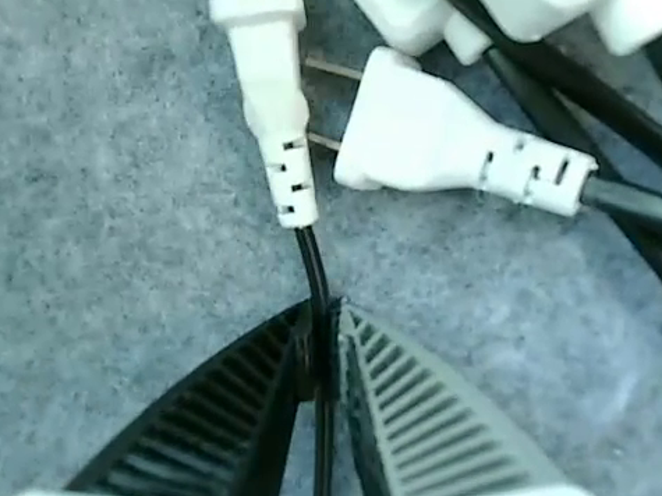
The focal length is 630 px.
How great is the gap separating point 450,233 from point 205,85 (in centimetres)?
6.1

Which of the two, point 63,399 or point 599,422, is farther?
point 63,399

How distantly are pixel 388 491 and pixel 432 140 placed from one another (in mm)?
60

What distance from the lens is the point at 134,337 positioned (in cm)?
14.5

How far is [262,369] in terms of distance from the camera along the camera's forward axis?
111mm

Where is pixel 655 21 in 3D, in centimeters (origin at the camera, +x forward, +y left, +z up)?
(8.7, -4.6, 3.2)

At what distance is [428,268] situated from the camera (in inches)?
4.89

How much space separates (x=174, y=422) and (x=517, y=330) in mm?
65

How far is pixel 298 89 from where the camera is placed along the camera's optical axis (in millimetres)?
118

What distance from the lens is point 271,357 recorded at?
4.54 inches

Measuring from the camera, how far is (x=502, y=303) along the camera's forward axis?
12.0 centimetres

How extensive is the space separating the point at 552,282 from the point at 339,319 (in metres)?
0.041

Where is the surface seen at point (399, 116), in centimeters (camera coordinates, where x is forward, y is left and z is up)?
(11.4, -1.2, 2.4)

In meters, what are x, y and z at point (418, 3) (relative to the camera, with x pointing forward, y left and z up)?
(0.110, -0.015, 0.043)

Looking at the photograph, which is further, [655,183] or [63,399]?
[63,399]

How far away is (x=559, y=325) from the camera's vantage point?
0.118 meters

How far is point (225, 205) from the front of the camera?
0.449 feet

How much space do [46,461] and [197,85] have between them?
0.096 metres

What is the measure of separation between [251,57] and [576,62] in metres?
0.057

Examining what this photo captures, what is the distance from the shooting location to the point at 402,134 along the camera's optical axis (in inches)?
4.49

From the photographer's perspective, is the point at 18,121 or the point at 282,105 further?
the point at 18,121
